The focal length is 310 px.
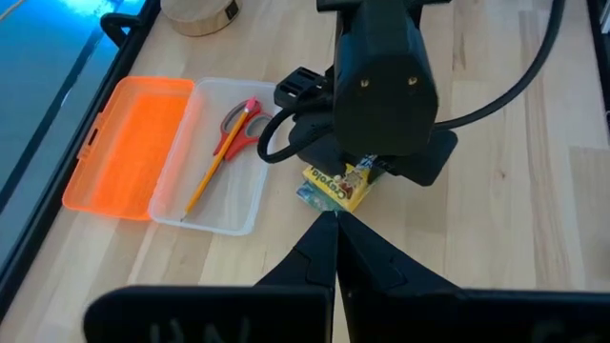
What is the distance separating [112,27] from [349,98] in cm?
57.0

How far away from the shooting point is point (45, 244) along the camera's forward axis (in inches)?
16.56

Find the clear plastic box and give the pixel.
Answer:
[214, 214]

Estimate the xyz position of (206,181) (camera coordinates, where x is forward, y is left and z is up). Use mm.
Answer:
(411, 135, -9)

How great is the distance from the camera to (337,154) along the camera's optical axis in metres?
0.286

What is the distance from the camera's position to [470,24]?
0.477 metres

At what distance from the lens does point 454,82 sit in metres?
0.440

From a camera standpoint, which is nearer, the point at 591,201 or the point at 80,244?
the point at 591,201

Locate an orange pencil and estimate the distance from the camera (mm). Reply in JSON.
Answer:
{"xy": [208, 176], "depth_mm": 413}

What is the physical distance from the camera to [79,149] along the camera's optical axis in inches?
18.03

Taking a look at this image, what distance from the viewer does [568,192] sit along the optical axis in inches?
14.28

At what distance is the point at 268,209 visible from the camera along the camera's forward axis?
40.1 cm

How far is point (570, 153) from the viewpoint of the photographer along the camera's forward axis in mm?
380

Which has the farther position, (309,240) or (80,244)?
(80,244)

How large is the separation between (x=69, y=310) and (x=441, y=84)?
0.578 metres

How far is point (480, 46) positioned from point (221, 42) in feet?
1.361

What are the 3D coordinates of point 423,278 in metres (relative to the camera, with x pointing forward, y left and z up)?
(0.062, -0.023, -0.021)

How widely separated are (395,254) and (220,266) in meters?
0.346

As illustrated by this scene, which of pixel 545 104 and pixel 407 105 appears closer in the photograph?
pixel 407 105
